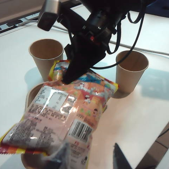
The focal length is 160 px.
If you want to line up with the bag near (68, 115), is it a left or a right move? With the gripper as reference, the bag near (68, 115) sits to the left.
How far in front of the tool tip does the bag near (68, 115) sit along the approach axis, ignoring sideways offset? The forward offset of the bag near (68, 115) from the gripper's fingertips along the gripper's axis is 4.5 inches.
